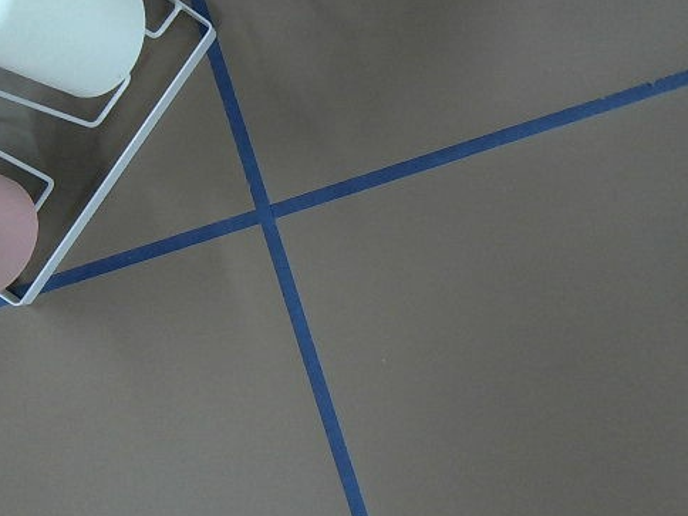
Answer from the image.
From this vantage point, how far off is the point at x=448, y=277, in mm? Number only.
432
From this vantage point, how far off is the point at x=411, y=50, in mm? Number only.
434
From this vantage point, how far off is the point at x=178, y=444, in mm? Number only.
437
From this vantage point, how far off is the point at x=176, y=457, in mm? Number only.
437
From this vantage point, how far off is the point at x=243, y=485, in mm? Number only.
435
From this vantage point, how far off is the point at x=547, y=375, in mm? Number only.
428
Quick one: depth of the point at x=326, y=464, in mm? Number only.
433
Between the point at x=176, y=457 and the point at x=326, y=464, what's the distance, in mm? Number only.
98
